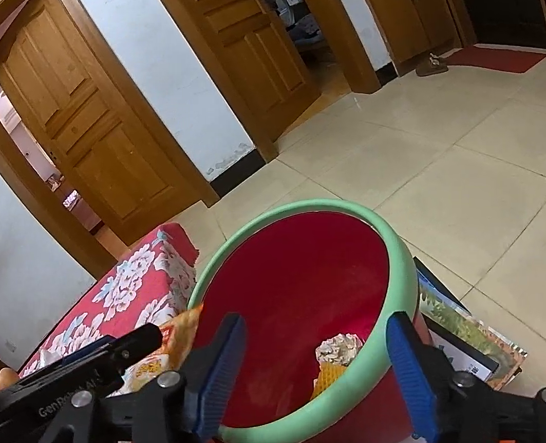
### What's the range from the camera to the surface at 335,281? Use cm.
38.3 centimetres.

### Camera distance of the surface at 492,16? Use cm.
157.6 centimetres.

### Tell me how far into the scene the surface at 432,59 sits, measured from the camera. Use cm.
176.7 centimetres.

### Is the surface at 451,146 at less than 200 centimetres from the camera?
Yes.

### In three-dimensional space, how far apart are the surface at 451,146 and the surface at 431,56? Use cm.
113.1 centimetres.

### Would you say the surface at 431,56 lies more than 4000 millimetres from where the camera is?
No.

